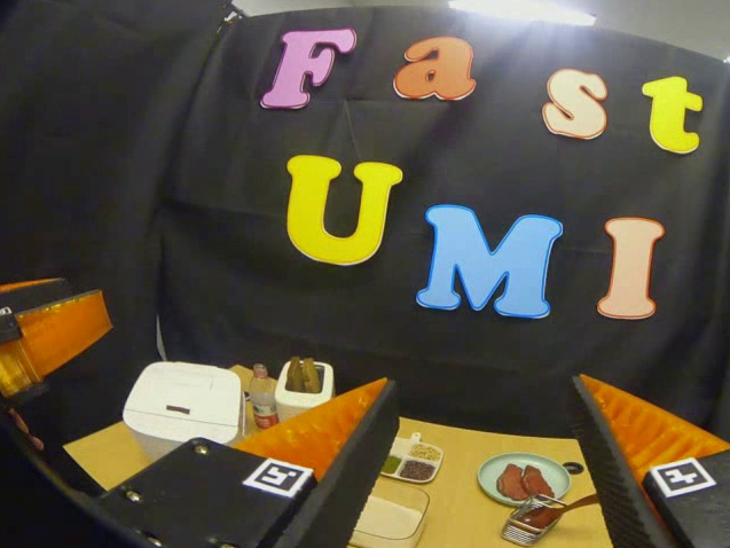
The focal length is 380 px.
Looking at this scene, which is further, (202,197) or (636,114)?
(202,197)

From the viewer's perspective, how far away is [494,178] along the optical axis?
81.3cm

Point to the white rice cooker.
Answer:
(183, 404)

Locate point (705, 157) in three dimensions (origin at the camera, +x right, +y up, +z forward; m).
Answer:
(0.886, 0.343, 0.622)

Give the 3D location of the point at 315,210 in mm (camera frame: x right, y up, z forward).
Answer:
(-133, 180, 947)

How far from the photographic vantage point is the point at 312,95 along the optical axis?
933 mm

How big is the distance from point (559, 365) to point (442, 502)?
495 millimetres

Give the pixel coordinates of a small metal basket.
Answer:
(533, 521)

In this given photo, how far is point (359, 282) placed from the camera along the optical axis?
95.0 cm

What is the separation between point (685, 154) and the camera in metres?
0.648

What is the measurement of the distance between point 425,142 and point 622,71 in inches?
24.73

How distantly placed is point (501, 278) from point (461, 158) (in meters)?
0.345

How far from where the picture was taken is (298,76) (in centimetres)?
93.3

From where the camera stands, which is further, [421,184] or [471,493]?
[421,184]

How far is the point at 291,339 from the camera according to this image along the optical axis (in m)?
1.040

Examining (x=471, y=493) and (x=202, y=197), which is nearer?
(x=471, y=493)

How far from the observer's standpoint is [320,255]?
960 millimetres

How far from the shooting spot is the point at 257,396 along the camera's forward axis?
0.740 meters

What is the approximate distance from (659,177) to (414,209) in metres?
0.652

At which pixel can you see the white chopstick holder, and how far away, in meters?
[304,389], 0.757 meters
